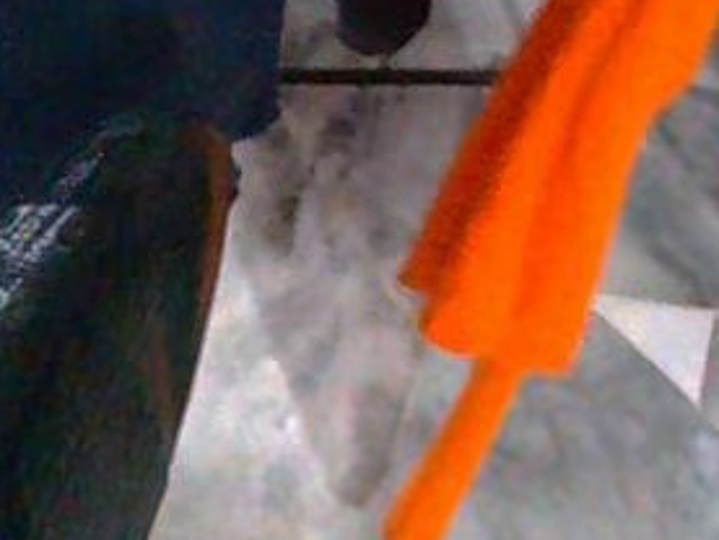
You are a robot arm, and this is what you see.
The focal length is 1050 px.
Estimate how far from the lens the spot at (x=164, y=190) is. 87 millimetres
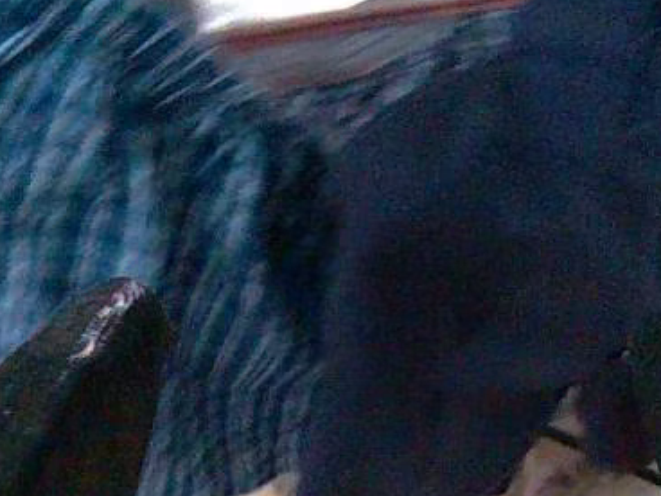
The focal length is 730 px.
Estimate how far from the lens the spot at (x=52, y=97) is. 182 millimetres
